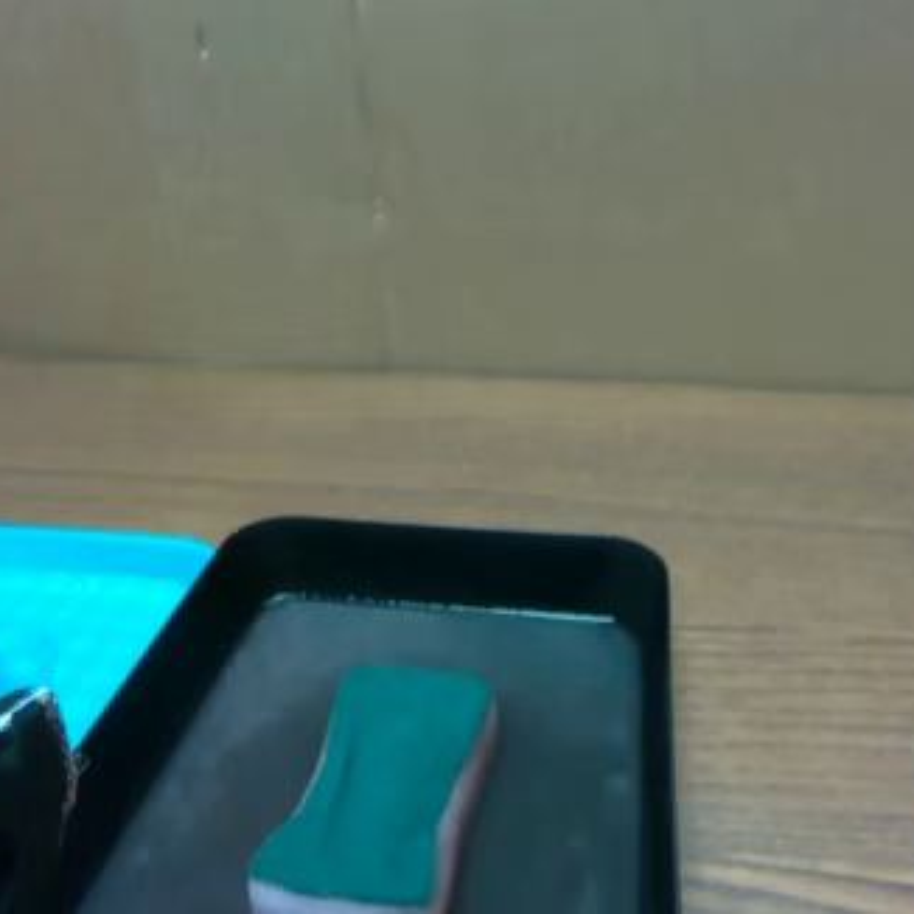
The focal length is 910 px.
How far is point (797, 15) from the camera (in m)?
0.512
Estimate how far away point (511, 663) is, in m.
0.373
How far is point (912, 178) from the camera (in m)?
0.540
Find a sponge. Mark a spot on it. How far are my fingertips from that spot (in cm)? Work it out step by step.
Where the fingertips would meet: at (497, 740), depth ≈ 9.5 cm
Sponge: at (360, 856), depth ≈ 25.8 cm
Forward = object depth − fingertip depth = 25.8 − 9.5 = 16.3 cm
Right of the fingertips ≈ -3.9 cm
Down from the fingertips ≈ 9.4 cm
Straight-line distance = √(forward² + right² + down²) = √(16.3² + (-3.9)² + 9.4²) = 19.2 cm
